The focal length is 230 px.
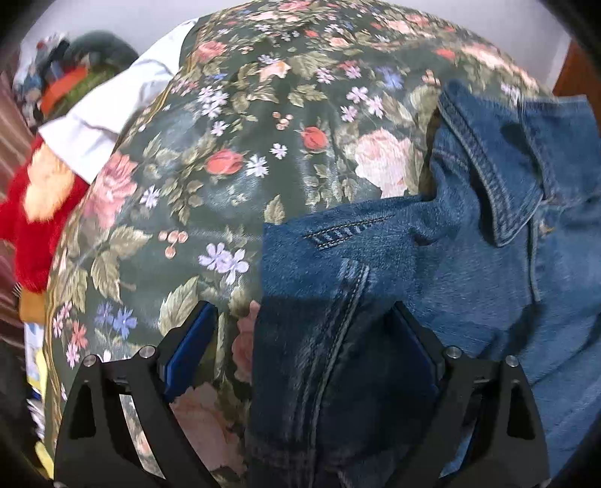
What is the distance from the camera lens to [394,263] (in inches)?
4.12

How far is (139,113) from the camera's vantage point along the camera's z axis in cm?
22.6

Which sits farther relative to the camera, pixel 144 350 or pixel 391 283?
pixel 391 283

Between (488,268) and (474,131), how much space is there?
0.272ft

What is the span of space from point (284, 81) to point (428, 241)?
0.512 feet

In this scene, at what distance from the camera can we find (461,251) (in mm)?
110

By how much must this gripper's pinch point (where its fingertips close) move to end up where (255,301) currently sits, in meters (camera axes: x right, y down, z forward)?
(-0.024, -0.002, -0.010)

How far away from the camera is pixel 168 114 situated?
13.7cm

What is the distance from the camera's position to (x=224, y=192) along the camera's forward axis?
0.133 m

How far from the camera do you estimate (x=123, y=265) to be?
10.5cm

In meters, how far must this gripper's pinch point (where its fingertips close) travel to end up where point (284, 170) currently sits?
0.081

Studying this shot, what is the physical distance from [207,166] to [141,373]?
12.3 centimetres

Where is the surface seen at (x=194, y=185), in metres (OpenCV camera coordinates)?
(-0.067, -0.035, 0.131)

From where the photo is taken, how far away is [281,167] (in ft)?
0.464

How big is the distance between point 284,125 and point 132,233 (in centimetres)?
12.4

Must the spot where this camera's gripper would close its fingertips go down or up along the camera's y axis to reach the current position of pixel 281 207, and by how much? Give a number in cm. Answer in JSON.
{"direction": "up", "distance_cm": 5.5}

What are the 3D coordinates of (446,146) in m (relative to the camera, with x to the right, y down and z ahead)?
(0.083, -0.055, 0.105)

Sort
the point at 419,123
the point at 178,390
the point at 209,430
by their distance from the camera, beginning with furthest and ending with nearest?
the point at 419,123 → the point at 209,430 → the point at 178,390

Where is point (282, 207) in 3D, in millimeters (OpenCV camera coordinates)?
(-11, -21, 138)

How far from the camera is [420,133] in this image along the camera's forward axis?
0.130 meters

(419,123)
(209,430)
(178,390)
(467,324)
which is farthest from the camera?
(419,123)

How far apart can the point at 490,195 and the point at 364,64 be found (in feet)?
0.446

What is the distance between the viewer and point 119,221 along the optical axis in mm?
114

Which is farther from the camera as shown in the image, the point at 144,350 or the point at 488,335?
the point at 488,335

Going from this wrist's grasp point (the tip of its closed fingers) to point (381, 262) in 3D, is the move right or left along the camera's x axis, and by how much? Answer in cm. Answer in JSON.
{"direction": "right", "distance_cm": 3.8}

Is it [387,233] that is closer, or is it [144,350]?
[144,350]
